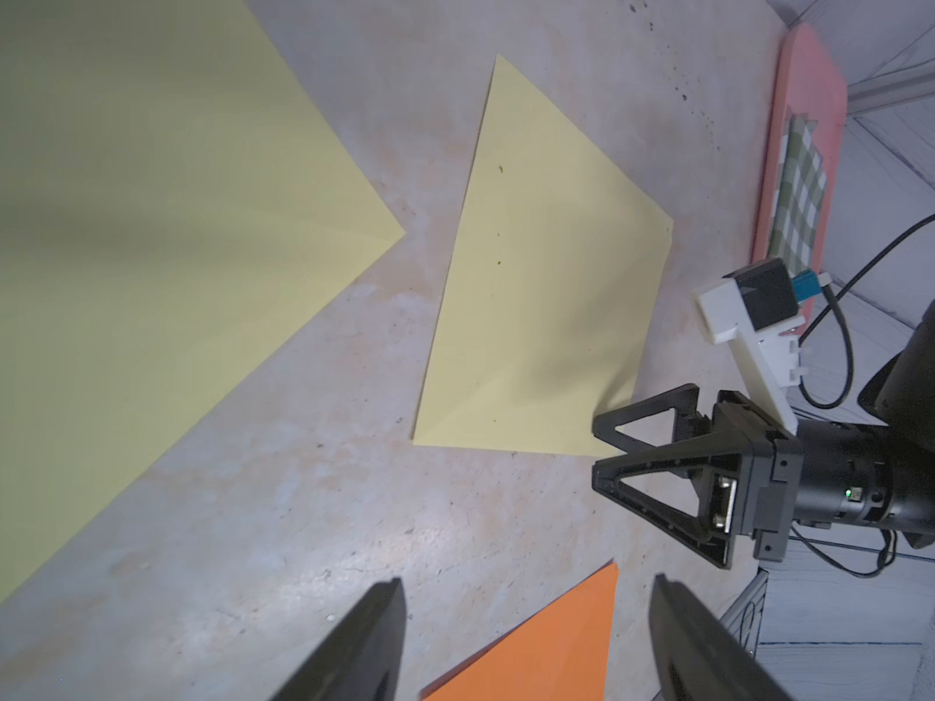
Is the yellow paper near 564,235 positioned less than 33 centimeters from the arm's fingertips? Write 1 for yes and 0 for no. 1
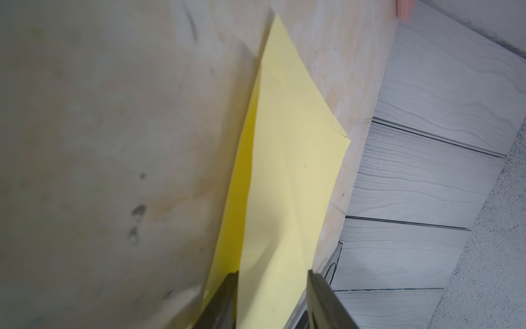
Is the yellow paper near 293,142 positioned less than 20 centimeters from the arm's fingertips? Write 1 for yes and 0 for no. 1
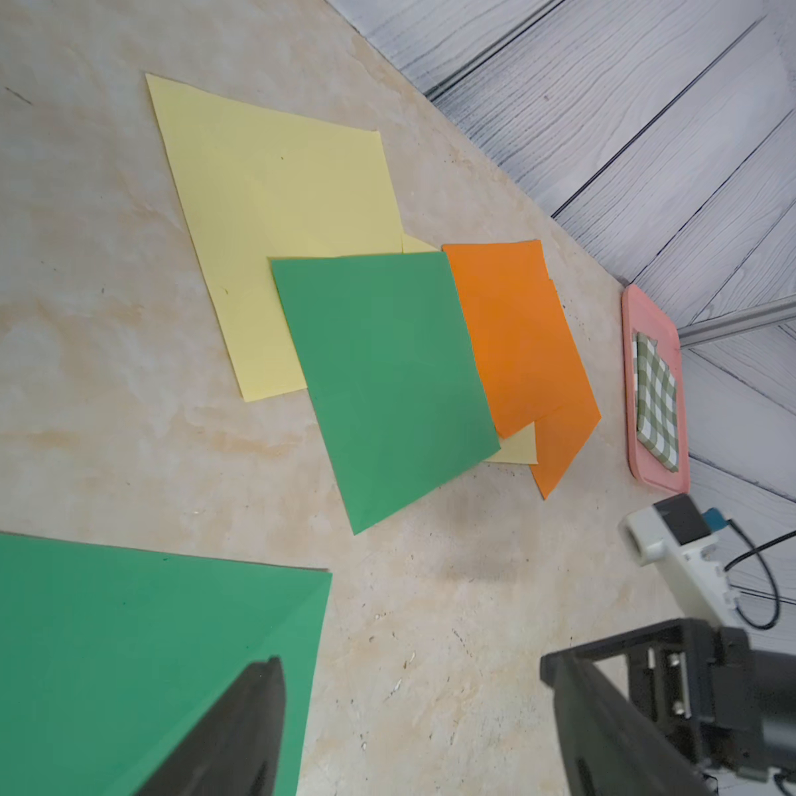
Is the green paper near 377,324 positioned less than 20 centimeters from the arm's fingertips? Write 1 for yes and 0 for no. 0
